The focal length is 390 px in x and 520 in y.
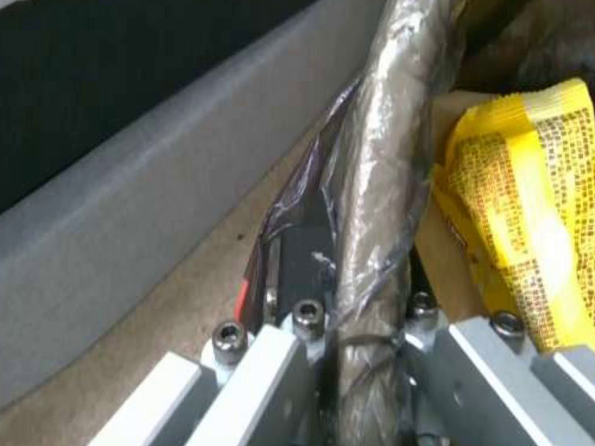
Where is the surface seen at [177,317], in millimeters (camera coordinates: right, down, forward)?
(-159, 94, 512)

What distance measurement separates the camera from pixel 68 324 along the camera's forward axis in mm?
439

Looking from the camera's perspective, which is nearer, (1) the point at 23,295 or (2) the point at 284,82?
(1) the point at 23,295

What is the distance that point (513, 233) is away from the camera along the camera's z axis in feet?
0.517

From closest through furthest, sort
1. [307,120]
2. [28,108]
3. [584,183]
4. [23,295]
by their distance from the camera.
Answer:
[584,183] < [28,108] < [23,295] < [307,120]

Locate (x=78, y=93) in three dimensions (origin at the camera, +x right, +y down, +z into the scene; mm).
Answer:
(-191, -85, 333)

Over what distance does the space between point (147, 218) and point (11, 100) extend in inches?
6.79

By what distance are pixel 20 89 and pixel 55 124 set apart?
38 mm

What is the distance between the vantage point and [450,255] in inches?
6.80

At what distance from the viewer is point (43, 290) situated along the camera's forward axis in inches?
15.31

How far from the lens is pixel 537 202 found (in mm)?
155

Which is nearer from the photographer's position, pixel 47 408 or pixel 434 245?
pixel 434 245

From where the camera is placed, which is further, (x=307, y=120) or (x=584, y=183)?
(x=307, y=120)

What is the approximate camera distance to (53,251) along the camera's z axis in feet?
1.223

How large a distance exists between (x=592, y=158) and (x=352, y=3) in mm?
468

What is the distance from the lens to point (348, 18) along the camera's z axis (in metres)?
0.583

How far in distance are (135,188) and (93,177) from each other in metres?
0.044

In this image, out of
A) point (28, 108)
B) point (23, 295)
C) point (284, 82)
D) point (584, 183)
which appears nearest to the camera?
point (584, 183)

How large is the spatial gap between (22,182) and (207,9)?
208mm

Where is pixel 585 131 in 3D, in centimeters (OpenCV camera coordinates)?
(11.3, -2.7, 15.4)

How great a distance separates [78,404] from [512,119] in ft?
1.642

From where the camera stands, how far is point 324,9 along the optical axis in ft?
1.672

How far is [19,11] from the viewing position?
0.880 feet
